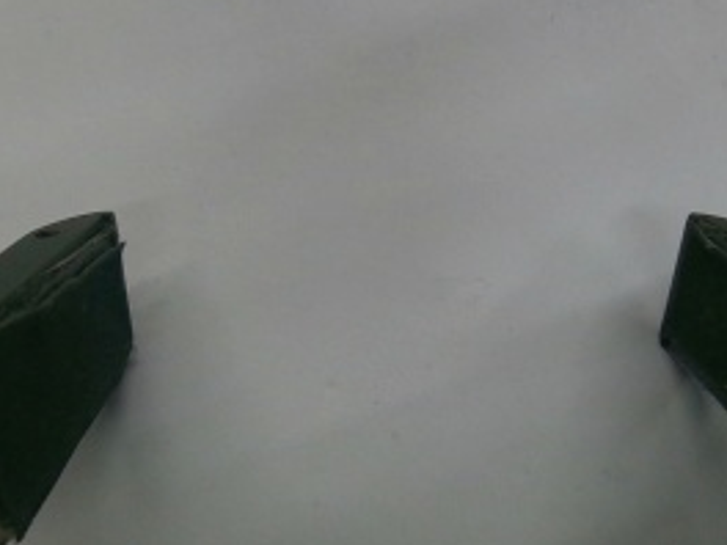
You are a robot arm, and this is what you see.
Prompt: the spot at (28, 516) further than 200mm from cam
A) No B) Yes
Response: A)

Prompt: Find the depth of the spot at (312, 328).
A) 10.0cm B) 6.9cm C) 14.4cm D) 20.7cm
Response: A)

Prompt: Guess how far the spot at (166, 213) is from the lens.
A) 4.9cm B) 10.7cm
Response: B)

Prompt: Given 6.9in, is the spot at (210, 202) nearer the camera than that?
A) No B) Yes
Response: B)

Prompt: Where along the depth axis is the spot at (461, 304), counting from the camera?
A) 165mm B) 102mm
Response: B)

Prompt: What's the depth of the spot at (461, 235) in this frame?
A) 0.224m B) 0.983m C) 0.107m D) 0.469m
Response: C)

